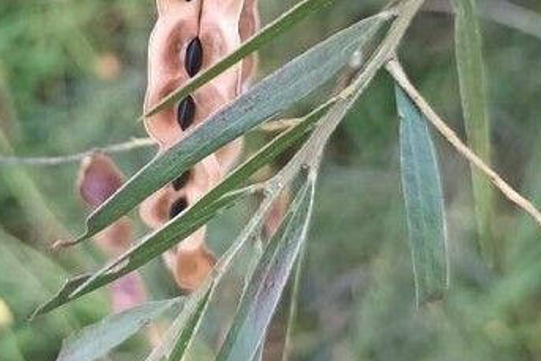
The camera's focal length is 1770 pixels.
From the viewpoint of this photo, the narrow green leaf located at (314, 5) is 9in away.
Along the camera's viewing axis, the acacia leaf located at (423, 202) is 10in out.
From the look of it, the brown seed pod located at (201, 18) is 10in from the camera.
The sunlit leaf located at (240, 119) has a depth from the camera of 9in.
From where the picture was taken, the twig located at (494, 174) is about 10in away.
Measured from the camera, pixel (166, 60) is 10in away.
